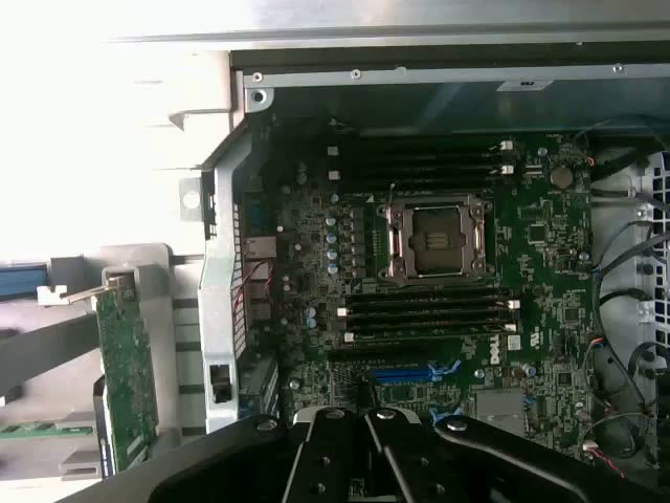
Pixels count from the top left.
Q: how wide the CPU socket is? [inches] Just the number.
A: 3.3
